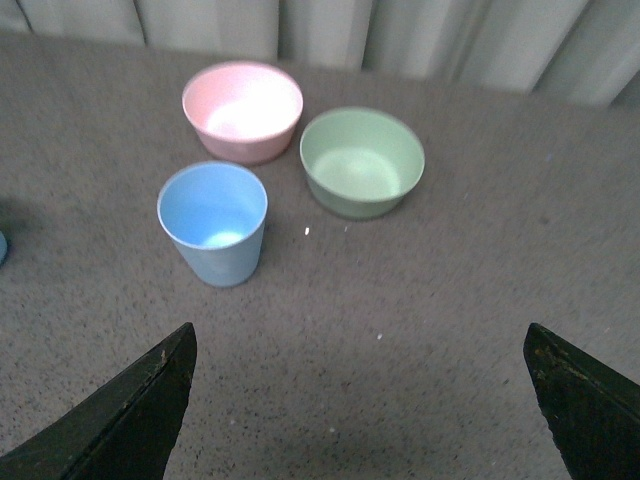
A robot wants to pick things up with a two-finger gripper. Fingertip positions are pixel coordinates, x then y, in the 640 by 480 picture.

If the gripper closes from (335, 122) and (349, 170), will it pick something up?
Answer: Yes

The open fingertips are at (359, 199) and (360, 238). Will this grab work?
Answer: Yes

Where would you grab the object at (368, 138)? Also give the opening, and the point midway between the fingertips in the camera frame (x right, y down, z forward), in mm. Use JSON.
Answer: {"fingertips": [[366, 193], [417, 228]], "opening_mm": 58, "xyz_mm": [67, -32, 377]}

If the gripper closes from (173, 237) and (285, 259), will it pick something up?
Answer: No

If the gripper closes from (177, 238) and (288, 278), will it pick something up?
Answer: No

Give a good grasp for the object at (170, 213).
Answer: [[156, 237], [276, 217]]

